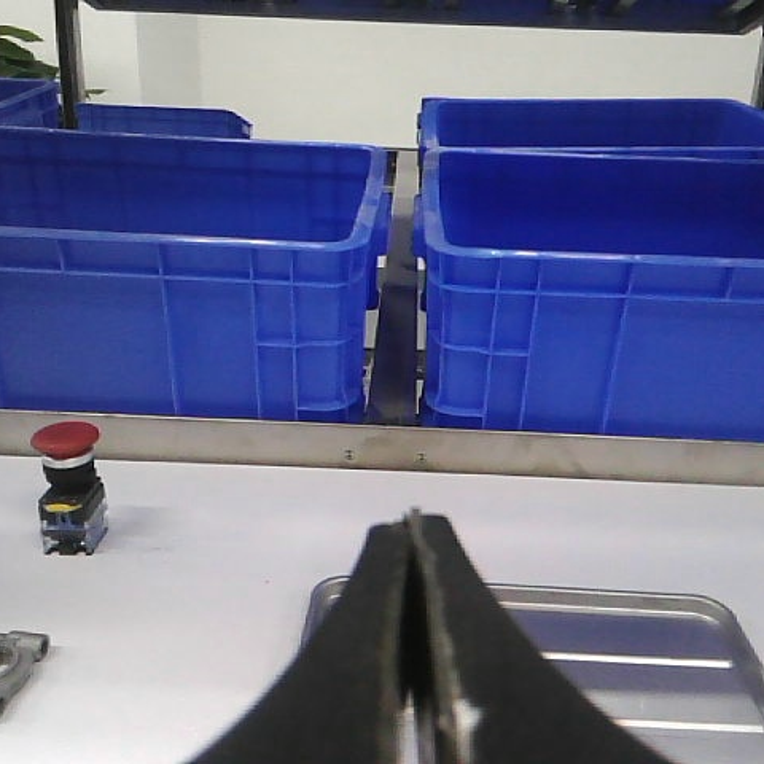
how far r the fingers from the grey tray seen at (667,661)
Measure in centimeters. Round it. Answer: Roughly 35 cm
